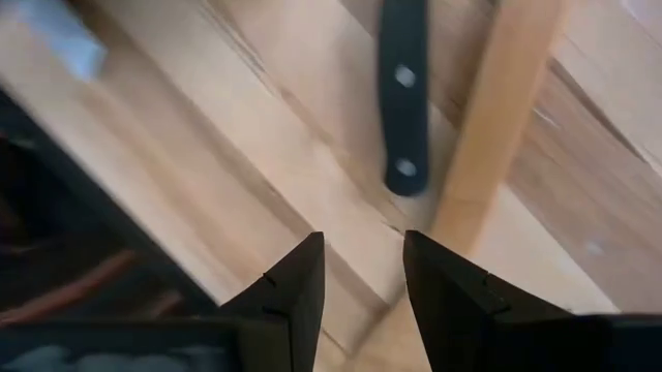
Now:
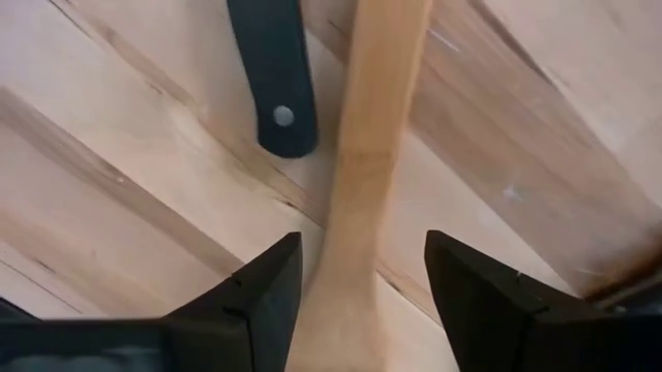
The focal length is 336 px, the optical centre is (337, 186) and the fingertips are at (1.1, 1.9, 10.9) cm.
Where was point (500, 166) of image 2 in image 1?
[585, 224]
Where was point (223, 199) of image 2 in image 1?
[345, 219]
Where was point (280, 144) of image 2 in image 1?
[398, 184]
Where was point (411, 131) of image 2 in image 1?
[506, 187]
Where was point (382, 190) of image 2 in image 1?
[475, 229]
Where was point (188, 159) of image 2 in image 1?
[325, 186]
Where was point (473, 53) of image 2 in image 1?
[570, 130]
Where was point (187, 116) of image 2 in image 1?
[330, 156]
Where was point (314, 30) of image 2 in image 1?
[437, 103]
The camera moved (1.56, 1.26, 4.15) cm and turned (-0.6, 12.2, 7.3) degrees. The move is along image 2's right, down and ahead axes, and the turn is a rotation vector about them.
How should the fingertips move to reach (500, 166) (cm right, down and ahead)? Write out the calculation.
Match in image 1: (585, 224)
Lens distortion: small
With the camera's turn undone = (585, 224) rotated by (0.6, -12.2, -7.3) degrees = (490, 192)
Disparity in y = 192 - 166 = 26 px
Pixels from centre = 192 - 186 = 6 px
Depth = (focal length * move down - pixels from centre * move ahead) / disparity = (336 * 1.26 - 6 * 4.15) / 26 = (423.36 - 24.9) / 26 = 398.46 / 26 = 15.3 cm
Right of the camera = (x - centre x) * depth / focal length = (500 - 337) * 15.3 / 336 = 7.4 cm
Down from the camera = (y - centre y) * depth / focal length = (166 - 186) * 15.3 / 336 = -0.9 cm
From the fingertips = (right, down, depth) - fingertips = (7.4, -0.9, 15.3) - (1.1, 1.9, 10.9) = (6.3, -2.8, 4.4) cm
Is that point where the fingertips would close? no
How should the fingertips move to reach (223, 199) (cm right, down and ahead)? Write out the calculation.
Match in image 1: (345, 219)
Lens distortion: small
With the camera's turn undone = (345, 219) rotated by (0.6, -12.2, -7.3) degrees = (277, 219)
Disparity in x = 277 - 223 = 54 px
Pixels from centre = 277 - 337 = -60 px
Depth = (focal length * move right - pixels from centre * move ahead) / disparity = (336 * 1.56 - (-60) * 4.15) / 54 = (524.16 - (-249)) / 54 = 773.16 / 54 = 14.3 cm
Right of the camera = (x - centre x) * depth / focal length = (223 - 337) * 14.3 / 336 = -4.9 cm
Down from the camera = (y - centre y) * depth / focal length = (199 - 186) * 14.3 / 336 = 0.6 cm
From the fingertips = (right, down, depth) - fingertips = (-4.9, 0.6, 14.3) - (1.1, 1.9, 10.9) = (-6.0, -1.3, 3.4) cm
Is that point where the fingertips would close? no
